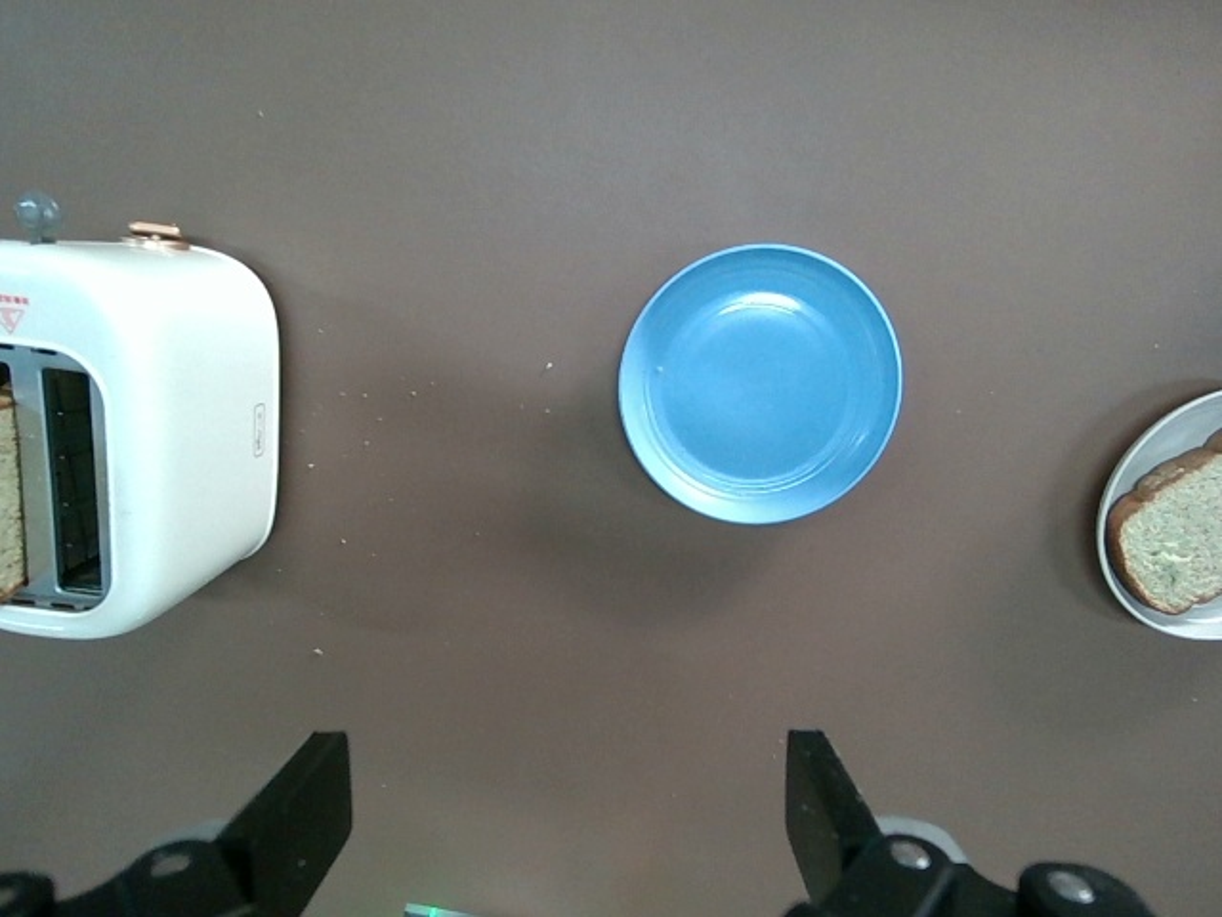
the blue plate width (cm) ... 19.8
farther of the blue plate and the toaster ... blue plate
